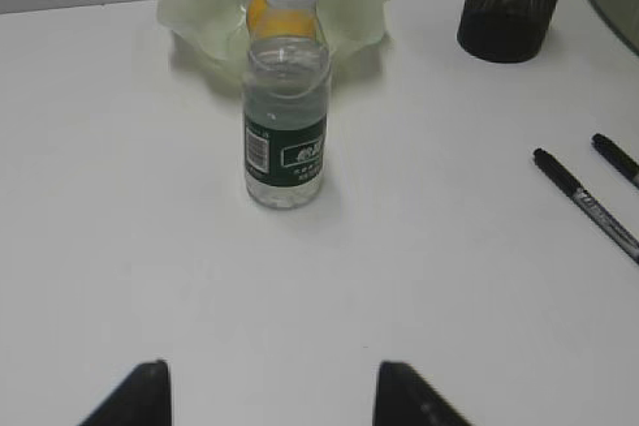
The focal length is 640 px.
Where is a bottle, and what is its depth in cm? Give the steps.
Location: (286, 80)
Edges: (244, 82), (329, 82)
Apparent span = 329 - 244 = 85 px
Actual span ~ 5.5 cm
Depth = focal length * actual span / apparent span = 640 * 5.5 / 85 = 41.4 cm
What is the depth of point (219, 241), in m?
0.453
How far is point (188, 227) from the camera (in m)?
0.463
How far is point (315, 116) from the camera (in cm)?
41.8
